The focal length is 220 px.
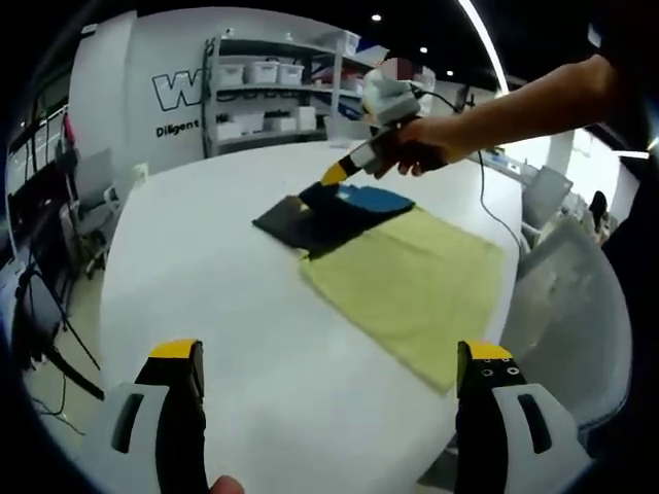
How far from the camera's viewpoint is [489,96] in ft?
11.600

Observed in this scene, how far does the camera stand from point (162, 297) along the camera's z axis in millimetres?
218

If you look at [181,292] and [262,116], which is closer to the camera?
[181,292]

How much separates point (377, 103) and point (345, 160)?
0.094 meters

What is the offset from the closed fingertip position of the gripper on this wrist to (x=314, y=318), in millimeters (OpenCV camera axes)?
(-19, 28, 106)

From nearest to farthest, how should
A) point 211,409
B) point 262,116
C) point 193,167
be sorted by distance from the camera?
point 211,409 < point 193,167 < point 262,116

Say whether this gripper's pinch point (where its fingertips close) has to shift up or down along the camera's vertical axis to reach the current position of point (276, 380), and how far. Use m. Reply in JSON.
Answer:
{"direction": "down", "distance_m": 0.070}

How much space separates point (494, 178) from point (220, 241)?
158.4cm

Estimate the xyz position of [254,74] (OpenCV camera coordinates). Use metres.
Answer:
(-0.759, -1.655, 1.515)

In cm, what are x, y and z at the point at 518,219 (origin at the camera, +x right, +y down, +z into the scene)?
(64.8, -9.5, 56.1)

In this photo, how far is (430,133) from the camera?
23.3 centimetres

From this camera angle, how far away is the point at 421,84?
3445 millimetres

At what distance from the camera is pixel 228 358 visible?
17.5 cm

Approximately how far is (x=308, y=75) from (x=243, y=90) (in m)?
1.102

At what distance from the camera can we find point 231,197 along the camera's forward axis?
482mm

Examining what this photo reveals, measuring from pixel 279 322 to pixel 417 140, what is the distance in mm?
283

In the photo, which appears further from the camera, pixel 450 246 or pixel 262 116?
pixel 262 116

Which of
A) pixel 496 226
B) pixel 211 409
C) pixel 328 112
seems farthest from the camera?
pixel 328 112

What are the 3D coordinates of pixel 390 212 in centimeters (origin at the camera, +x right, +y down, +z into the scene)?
(12.0, -7.3, 44.9)

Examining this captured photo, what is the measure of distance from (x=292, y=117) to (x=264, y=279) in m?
2.637

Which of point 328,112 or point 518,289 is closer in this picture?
point 518,289

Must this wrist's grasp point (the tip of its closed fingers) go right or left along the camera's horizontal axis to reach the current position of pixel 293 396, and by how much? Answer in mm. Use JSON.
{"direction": "left", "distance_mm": 32}

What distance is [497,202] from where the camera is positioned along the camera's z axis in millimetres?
679

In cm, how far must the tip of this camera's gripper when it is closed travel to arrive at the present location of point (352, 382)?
8.9

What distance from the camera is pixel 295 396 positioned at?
155 mm

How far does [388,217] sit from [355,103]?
11.815 ft

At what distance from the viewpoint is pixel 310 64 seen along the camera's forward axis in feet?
7.694
